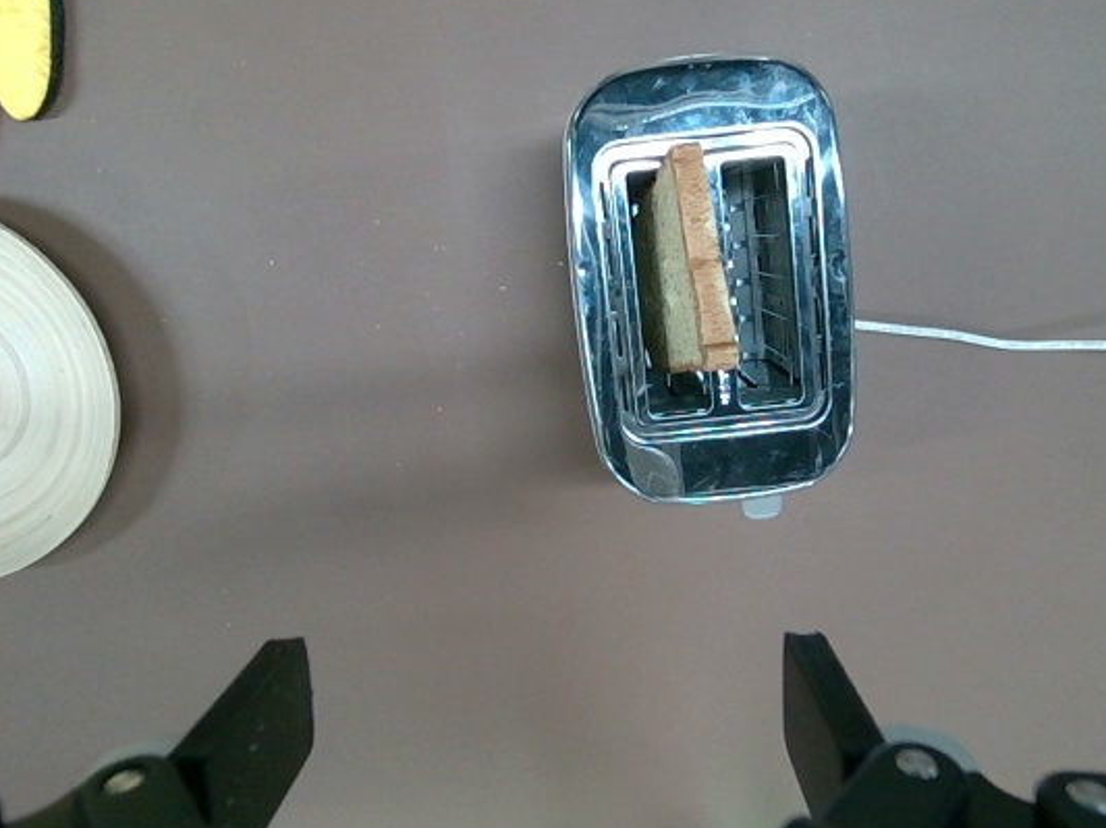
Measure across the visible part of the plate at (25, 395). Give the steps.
Actual span ≈ 26.2 cm
Edge pixels: (25, 241), (25, 565)
Span in the image = 565 - 241 = 324 px
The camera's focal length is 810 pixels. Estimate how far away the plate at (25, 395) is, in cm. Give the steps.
Distance = focal length · actual span / span in the image = 810 · 26.2 / 324 = 65.5 cm
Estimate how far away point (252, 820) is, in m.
0.12
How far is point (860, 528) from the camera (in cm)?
65.3
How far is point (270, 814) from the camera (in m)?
0.13
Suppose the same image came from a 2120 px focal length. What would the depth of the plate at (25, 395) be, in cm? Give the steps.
Distance = focal length · actual span / span in the image = 2120 · 26.2 / 324 = 171.4 cm
